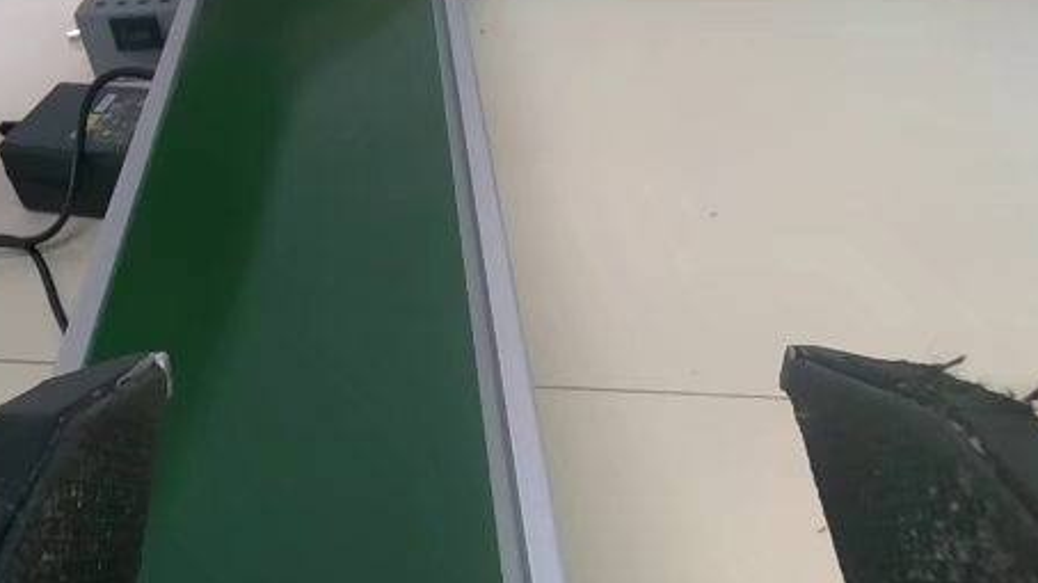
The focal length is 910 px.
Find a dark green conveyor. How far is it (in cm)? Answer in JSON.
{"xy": [373, 574], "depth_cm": 15.4}
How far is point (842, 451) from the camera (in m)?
0.090
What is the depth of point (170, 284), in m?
0.217
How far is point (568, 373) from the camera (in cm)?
27.5
